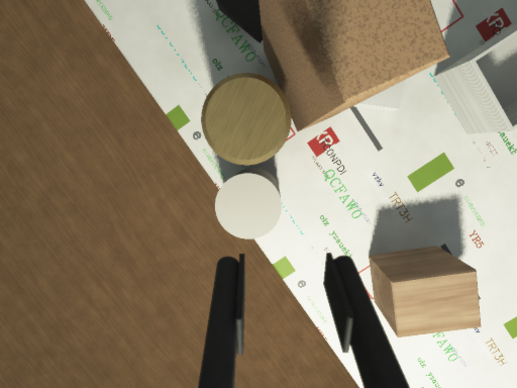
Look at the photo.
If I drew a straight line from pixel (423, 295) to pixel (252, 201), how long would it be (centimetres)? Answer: 17.4
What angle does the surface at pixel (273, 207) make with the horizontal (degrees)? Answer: 0
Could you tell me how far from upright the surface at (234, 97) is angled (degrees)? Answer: 90
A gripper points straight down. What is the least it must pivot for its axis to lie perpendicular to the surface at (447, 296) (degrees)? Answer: 0
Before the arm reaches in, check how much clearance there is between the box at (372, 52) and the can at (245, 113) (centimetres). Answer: 0.7
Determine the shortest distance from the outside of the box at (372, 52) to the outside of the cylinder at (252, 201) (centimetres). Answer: 5.3
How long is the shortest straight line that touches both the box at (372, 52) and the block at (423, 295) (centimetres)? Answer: 15.5
